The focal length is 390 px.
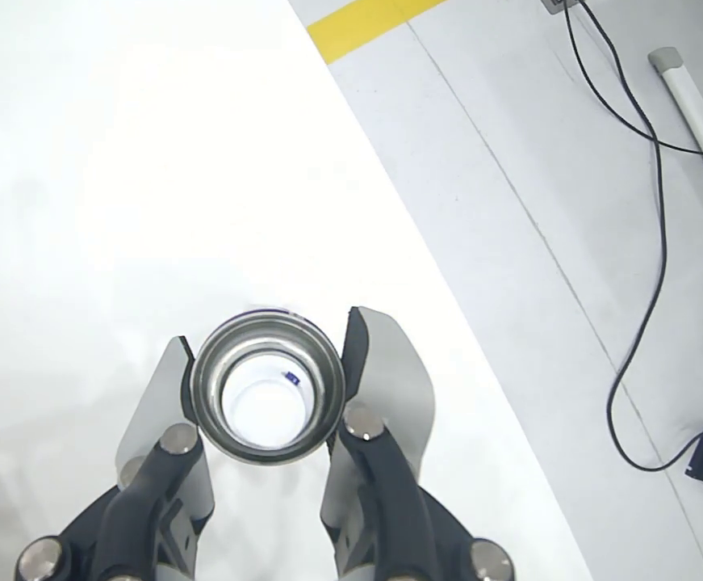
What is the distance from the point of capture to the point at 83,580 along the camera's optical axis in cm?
6.0

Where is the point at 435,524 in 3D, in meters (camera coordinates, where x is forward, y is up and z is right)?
(0.076, -0.046, 0.016)

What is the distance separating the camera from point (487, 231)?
0.933m

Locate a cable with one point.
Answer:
(659,163)

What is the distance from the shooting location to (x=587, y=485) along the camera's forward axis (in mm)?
919

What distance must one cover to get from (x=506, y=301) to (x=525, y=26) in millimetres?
651

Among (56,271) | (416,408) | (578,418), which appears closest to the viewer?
(416,408)

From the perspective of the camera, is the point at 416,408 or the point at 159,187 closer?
the point at 416,408

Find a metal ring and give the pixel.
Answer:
(210, 411)

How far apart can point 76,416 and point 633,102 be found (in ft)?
4.164

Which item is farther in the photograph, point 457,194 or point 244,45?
point 457,194

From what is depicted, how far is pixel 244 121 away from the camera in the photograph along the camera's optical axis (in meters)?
0.216

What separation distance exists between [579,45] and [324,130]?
1084mm

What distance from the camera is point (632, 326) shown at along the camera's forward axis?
0.968m

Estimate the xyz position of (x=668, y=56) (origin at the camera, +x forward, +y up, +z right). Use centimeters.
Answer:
(104.5, 55.8, 76.0)

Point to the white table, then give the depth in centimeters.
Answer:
(102, 137), 19.9 centimeters

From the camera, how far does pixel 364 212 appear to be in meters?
0.222

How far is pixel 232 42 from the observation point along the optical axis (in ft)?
0.721

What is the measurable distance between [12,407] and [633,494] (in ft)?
3.891

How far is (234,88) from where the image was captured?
21.7 cm
